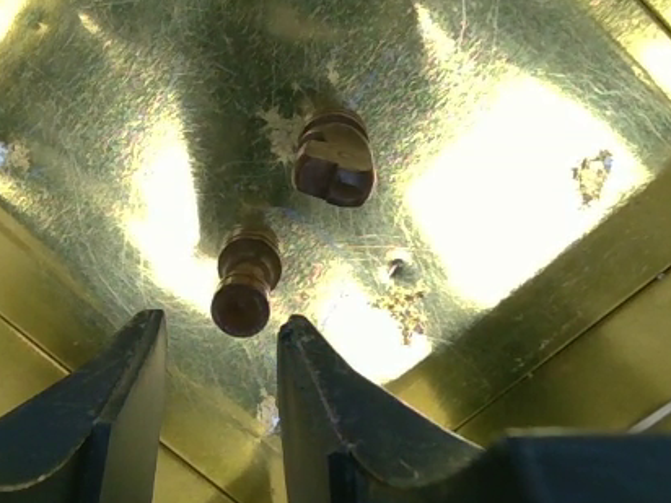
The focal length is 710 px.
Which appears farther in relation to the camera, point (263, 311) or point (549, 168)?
point (549, 168)

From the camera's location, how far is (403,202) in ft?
0.59

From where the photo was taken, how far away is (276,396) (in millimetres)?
200

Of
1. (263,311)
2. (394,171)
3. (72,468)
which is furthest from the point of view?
(394,171)

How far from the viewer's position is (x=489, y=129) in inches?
6.78

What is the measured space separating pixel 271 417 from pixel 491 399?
0.199 feet

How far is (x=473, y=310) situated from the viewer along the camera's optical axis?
0.19 meters

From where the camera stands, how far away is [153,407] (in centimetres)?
12.1

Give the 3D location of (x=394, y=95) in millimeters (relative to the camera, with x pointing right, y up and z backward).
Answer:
(13, 37, -169)

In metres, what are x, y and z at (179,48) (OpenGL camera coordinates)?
(-0.037, 0.048, -0.163)

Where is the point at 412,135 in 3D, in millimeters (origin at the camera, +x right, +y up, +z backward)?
(18, 28, -173)

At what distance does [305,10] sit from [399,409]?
102 mm

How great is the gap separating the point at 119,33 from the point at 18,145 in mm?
40

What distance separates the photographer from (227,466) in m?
0.21

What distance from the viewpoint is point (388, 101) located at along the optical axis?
169 millimetres

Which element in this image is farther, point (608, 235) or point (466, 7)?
point (608, 235)

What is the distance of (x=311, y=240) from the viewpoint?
18.2 centimetres

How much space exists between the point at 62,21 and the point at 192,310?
0.266 feet

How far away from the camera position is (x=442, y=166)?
0.18 m

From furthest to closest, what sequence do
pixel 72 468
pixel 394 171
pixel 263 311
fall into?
pixel 394 171, pixel 263 311, pixel 72 468

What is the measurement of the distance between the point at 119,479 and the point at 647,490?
67mm

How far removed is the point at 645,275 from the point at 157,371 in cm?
12.6

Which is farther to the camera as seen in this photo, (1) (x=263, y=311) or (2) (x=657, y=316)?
(2) (x=657, y=316)
